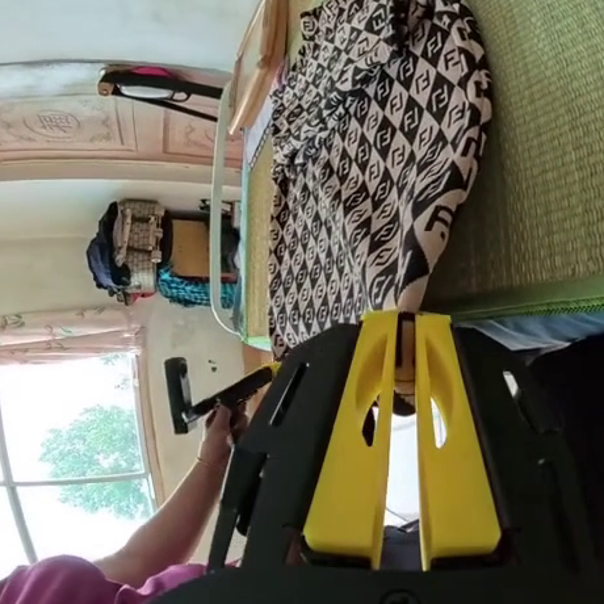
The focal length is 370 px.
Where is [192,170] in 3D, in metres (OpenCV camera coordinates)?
(-0.644, -0.734, 2.036)

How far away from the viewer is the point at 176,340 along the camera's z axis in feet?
9.489

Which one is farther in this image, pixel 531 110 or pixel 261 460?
pixel 531 110

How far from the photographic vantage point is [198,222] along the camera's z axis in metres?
2.553

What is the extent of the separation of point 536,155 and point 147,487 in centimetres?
345.4

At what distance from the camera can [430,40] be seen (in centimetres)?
31.5

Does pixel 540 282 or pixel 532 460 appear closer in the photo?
pixel 532 460

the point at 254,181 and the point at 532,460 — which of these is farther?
the point at 254,181

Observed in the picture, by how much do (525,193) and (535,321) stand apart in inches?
3.50

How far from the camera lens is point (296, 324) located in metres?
0.605

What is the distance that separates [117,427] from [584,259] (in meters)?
3.341

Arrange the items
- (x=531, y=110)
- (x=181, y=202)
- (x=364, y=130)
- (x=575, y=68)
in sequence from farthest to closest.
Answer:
(x=181, y=202) > (x=364, y=130) > (x=531, y=110) > (x=575, y=68)

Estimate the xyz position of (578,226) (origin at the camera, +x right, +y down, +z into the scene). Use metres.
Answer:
(0.160, -0.049, 0.174)

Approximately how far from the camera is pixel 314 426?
0.261ft

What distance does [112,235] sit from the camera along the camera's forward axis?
7.215ft

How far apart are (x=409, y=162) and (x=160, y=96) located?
127.3 cm

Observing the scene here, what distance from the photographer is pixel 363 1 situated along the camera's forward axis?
44.1 centimetres

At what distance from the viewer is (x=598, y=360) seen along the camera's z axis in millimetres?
173

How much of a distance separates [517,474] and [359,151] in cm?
45.7

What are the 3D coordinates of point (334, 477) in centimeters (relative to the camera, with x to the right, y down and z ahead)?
(0.5, 3.5, 6.9)

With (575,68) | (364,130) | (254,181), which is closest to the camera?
(575,68)

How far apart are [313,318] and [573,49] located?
450mm

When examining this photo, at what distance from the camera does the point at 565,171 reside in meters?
0.183
